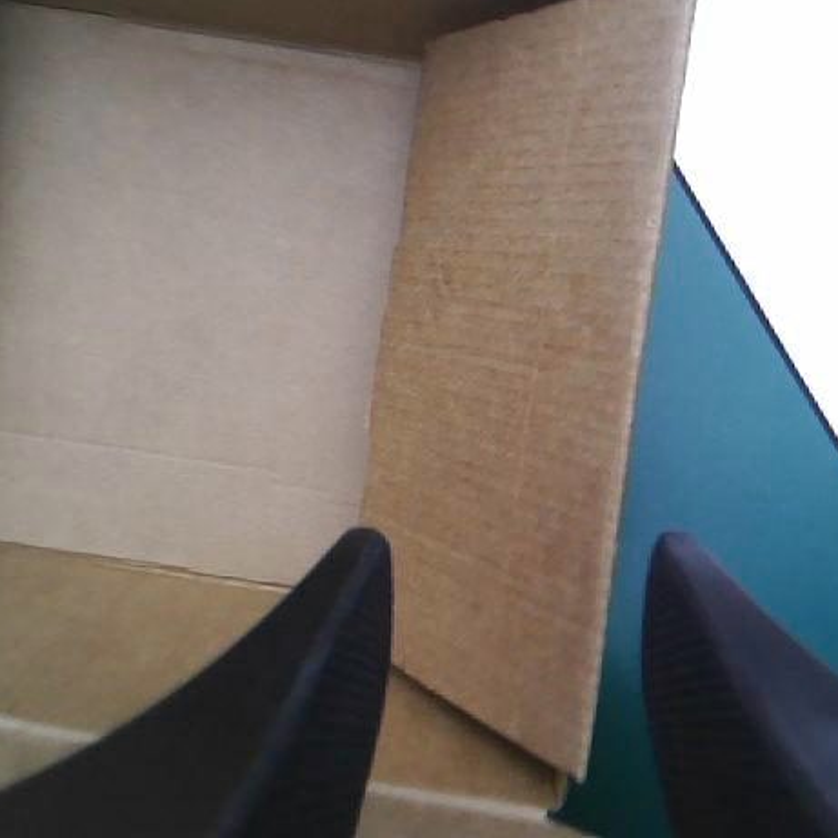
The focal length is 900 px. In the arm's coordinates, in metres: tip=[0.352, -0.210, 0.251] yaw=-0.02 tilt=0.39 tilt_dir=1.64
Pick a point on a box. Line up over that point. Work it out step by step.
Box: pixel (191, 366)
Spot straight below the gripper: (526, 469)
Gap right in the picture ≈ -0.114 m
Gap up in the picture ≈ 0.033 m
Picture right, in the arm's axes = (cos(yaw), sin(yaw)) = (cos(-0.02), sin(-0.02)) = (1.000, -0.020)
Picture up, in the arm's axes = (-sin(yaw), cos(yaw)) = (0.020, 1.000)
Move = gap right × picture right + gap up × picture up = -0.114 × (1.000, -0.020) + 0.033 × (0.020, 1.000) = (-0.113, 0.035) m
Goal = tip + move = (0.352, -0.210) + (-0.113, 0.035) = (0.239, -0.175) m
Length of the move = √((-0.113)² + 0.035²) = 0.118 m
Lined up before moving (within 0.02 m)? 0.118 ≥ 0.02, so no
